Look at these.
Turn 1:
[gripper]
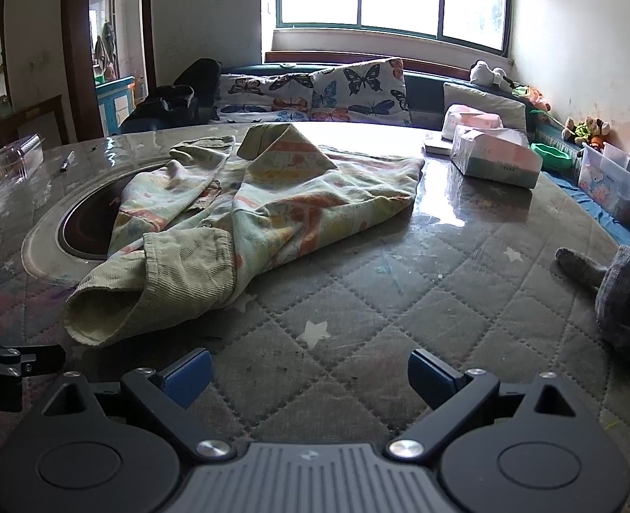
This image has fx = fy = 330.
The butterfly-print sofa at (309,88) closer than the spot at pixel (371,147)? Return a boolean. False
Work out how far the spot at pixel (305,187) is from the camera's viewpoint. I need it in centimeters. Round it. About 31 cm.
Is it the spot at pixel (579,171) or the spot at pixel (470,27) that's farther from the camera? The spot at pixel (470,27).
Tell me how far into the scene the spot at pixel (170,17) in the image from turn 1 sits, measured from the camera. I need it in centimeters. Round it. About 165 cm.
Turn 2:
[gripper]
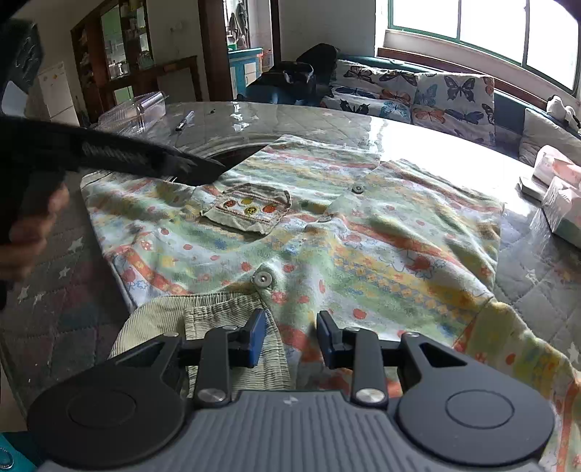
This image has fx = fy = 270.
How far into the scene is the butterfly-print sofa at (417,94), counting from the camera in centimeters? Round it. About 139 cm.
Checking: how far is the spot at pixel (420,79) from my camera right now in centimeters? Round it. About 134 cm.
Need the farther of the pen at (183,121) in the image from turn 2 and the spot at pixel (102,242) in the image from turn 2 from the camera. The pen at (183,121) in the image from turn 2.
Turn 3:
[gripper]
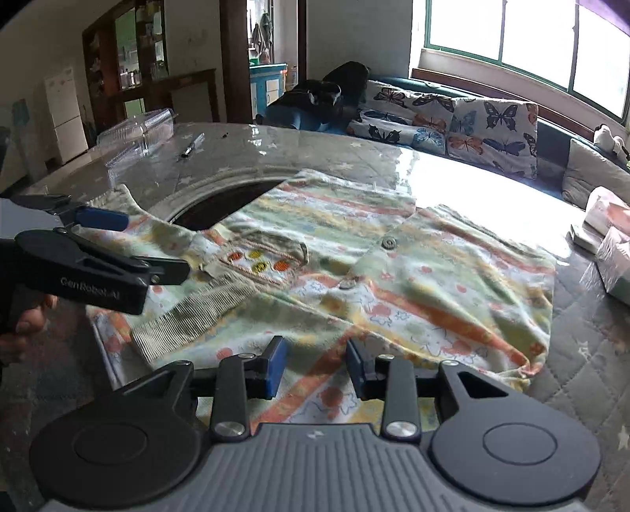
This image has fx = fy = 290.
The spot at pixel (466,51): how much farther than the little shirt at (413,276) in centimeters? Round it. About 149 cm.
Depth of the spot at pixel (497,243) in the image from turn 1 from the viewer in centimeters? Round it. About 28 cm.
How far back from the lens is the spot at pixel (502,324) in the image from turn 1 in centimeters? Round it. About 20 cm.
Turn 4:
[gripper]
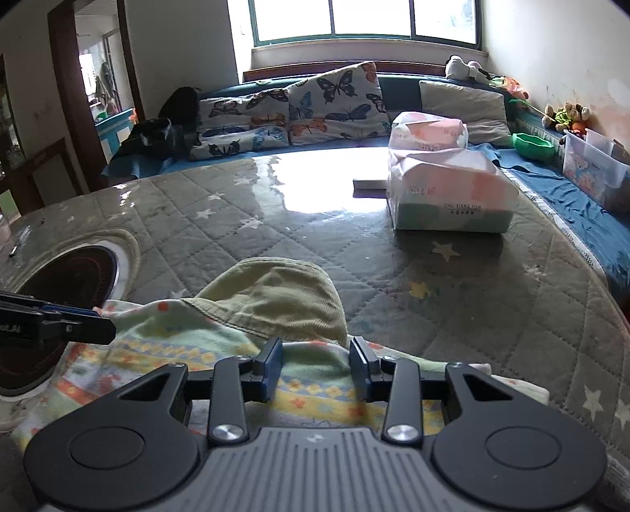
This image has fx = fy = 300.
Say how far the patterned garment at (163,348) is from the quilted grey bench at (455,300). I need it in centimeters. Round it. About 20 cm.
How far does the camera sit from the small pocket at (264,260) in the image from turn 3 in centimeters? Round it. About 25 cm.
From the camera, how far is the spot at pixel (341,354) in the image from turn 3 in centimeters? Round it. About 16 cm.
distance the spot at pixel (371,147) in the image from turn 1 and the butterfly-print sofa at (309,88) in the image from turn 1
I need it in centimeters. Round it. About 151 cm.
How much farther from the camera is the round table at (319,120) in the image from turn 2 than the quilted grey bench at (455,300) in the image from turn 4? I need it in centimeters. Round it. 27 cm.
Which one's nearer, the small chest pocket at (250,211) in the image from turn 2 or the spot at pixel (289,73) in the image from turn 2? The small chest pocket at (250,211) in the image from turn 2.
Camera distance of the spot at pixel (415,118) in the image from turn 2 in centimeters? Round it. About 142 cm.
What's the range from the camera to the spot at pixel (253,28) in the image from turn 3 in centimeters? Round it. About 275 cm.
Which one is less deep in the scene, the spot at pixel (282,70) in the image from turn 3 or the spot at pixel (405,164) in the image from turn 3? The spot at pixel (405,164) in the image from turn 3.
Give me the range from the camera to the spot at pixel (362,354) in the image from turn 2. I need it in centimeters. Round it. About 8 cm.
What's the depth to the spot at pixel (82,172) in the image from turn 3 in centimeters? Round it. About 48 cm.
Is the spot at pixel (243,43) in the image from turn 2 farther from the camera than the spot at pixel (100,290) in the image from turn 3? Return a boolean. True
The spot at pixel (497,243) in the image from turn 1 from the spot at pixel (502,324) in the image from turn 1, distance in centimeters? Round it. About 11 cm.
